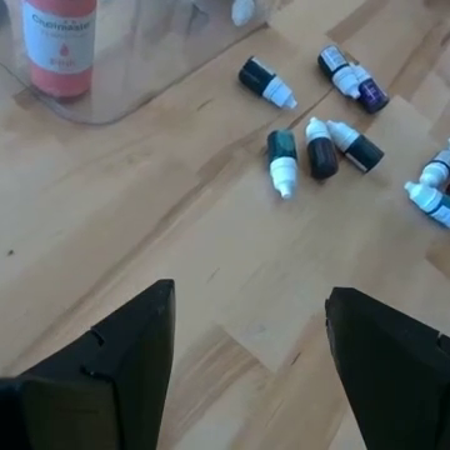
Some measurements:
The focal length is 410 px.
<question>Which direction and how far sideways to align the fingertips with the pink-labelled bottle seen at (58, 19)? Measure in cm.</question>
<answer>Left 9.0 centimeters</answer>
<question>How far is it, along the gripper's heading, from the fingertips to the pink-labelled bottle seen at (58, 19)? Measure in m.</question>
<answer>Approximately 0.125 meters</answer>
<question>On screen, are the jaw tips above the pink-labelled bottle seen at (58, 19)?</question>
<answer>No</answer>
